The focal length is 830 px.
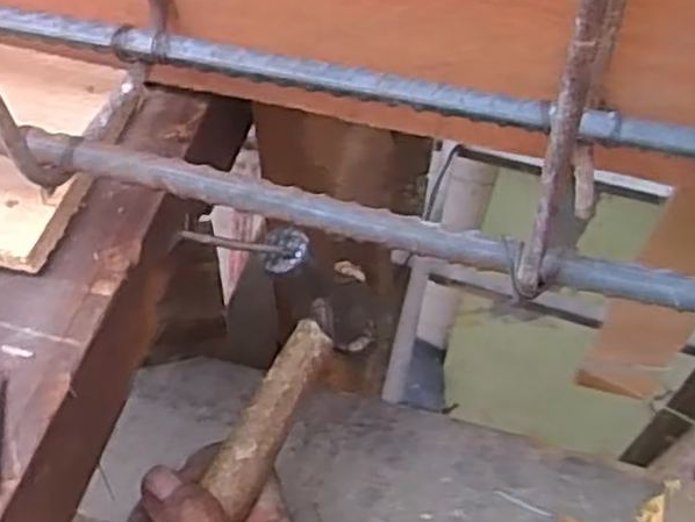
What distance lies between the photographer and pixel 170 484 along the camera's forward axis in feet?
1.201

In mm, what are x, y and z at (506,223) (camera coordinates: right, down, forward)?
(342, -80, 1786)

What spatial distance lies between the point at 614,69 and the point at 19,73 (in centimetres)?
23.6

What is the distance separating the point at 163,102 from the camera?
35.3cm

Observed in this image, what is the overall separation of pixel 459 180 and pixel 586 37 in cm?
183.5

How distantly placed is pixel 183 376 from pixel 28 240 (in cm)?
25.2

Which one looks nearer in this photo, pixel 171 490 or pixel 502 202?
pixel 171 490

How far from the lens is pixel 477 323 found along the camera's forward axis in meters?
2.398

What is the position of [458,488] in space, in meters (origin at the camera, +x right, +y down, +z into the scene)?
(0.066, 0.135, 0.497)

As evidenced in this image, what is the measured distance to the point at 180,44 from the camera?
302 millimetres

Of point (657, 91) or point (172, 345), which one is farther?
point (172, 345)

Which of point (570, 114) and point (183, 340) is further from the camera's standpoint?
point (183, 340)

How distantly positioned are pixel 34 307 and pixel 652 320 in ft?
1.554

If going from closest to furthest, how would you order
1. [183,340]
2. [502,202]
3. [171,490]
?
1. [171,490]
2. [183,340]
3. [502,202]

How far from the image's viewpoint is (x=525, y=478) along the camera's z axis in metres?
0.499

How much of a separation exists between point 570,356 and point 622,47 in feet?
6.630

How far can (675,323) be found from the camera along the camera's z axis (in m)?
0.623

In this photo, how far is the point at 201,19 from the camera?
0.317 meters

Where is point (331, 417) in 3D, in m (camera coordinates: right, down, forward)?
(-0.010, 0.098, 0.522)

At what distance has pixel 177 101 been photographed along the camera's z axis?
0.355 m

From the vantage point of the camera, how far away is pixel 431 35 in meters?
0.299

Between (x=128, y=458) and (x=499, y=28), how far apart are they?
354mm

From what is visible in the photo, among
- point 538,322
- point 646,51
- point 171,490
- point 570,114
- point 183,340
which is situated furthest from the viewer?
point 538,322
